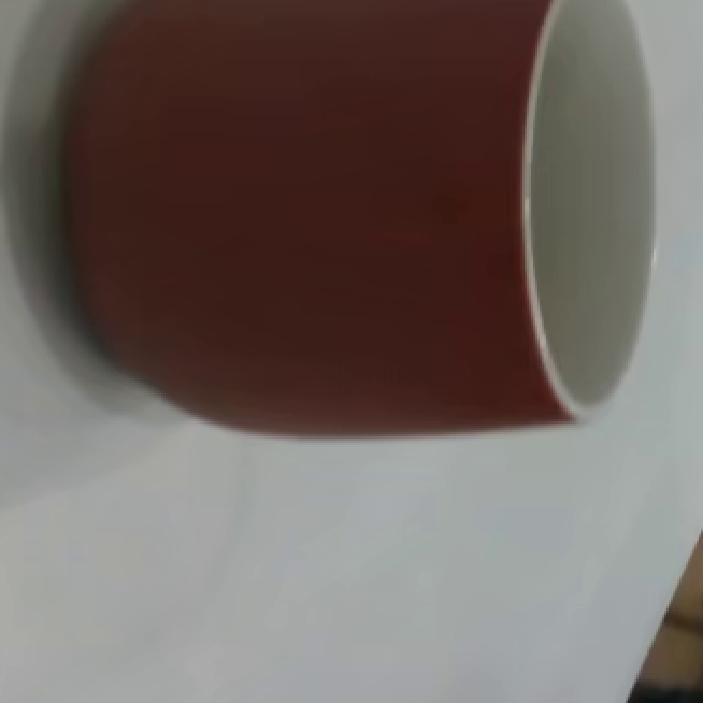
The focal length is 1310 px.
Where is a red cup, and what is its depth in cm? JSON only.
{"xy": [353, 185], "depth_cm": 20.4}
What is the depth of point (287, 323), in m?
0.22
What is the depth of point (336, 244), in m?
0.21
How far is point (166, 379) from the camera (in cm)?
24.1
